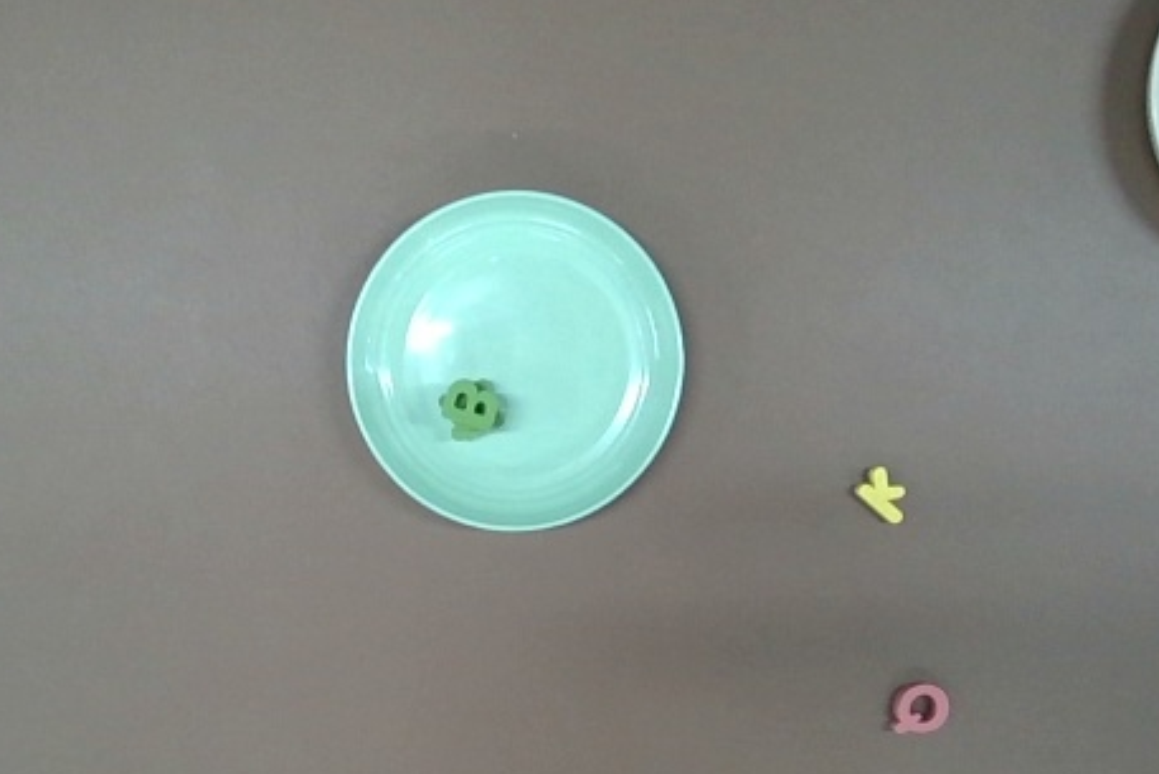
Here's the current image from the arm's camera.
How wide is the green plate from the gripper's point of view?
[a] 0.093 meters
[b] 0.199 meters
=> b
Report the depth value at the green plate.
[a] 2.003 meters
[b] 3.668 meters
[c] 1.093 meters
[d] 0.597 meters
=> d
